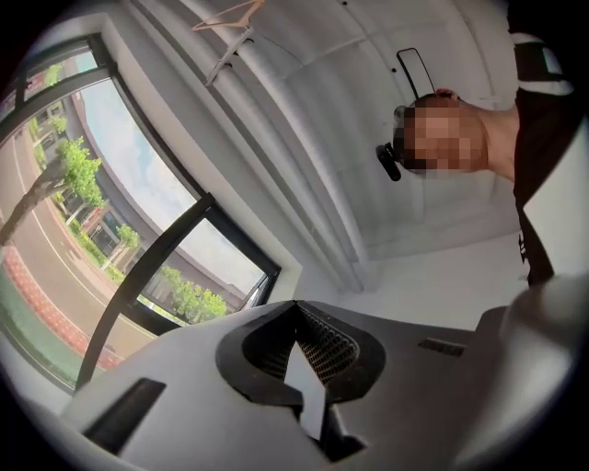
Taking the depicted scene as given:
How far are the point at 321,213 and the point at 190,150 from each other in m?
0.980

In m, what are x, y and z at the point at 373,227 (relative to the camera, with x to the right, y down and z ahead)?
(1.530, -0.140, 2.443)

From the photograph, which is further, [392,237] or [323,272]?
[392,237]

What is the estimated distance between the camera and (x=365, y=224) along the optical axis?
245.6 centimetres

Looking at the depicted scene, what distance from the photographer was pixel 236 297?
107.3 cm

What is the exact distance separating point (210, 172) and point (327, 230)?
36.40 inches

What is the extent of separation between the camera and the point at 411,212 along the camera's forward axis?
1.925m

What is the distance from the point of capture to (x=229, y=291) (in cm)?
103.0

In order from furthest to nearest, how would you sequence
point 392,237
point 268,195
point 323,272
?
point 392,237 > point 323,272 > point 268,195

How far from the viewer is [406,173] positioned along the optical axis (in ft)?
5.135

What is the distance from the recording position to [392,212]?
2090mm

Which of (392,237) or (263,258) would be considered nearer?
(263,258)

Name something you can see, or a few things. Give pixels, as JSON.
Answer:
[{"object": "hanger", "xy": [226, 18]}]

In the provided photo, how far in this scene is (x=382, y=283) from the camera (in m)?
1.617

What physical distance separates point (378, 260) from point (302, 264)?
4.625 feet

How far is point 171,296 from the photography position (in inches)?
26.96

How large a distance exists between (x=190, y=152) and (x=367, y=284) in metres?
2.251

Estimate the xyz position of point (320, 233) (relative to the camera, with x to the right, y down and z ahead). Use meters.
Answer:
(0.226, -0.015, 1.124)
